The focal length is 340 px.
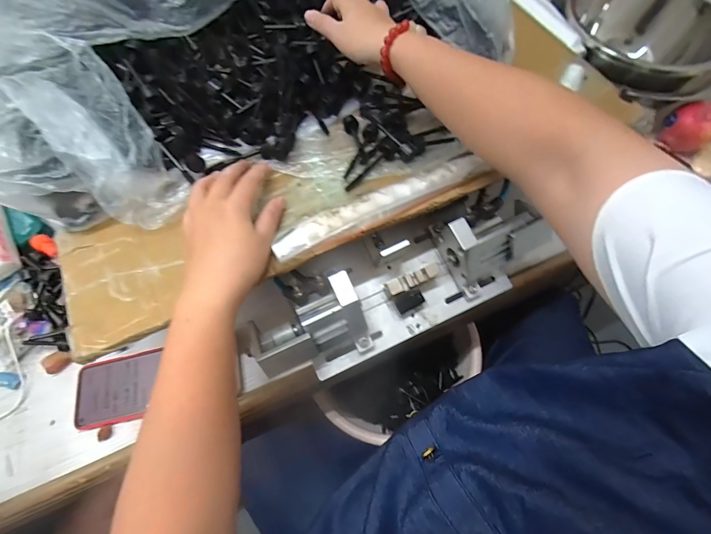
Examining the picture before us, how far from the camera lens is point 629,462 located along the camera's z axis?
182mm

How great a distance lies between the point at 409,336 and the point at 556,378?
0.205 metres

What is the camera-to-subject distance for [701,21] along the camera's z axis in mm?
540

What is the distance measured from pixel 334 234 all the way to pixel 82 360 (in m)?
0.267

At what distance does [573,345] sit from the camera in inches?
22.91

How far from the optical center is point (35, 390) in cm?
43.3

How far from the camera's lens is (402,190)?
36.7 cm

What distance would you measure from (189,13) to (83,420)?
50.9cm

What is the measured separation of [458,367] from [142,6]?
0.713 metres

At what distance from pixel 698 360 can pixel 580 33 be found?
56.1 cm

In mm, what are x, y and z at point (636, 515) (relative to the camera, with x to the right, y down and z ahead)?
(131, 115, 159)

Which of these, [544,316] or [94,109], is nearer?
[94,109]

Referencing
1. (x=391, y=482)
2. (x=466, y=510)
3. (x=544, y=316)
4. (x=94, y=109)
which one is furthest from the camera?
(x=544, y=316)

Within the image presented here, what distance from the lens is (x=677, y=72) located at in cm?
51.6

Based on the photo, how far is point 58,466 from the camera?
40.5cm

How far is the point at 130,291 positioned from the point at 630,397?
0.417 metres

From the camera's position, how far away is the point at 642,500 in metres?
0.161

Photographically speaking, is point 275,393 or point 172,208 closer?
point 172,208

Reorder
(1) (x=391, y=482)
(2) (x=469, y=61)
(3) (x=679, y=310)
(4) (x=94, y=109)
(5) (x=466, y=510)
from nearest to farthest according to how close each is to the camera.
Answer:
1. (3) (x=679, y=310)
2. (5) (x=466, y=510)
3. (1) (x=391, y=482)
4. (2) (x=469, y=61)
5. (4) (x=94, y=109)

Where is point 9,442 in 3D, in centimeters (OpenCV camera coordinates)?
(-41.3, 20.9, 40.9)

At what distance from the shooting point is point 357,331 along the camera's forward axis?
397 mm

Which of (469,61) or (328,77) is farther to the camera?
(328,77)

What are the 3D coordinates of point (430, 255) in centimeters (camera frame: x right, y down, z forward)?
(10.0, -1.6, 45.8)
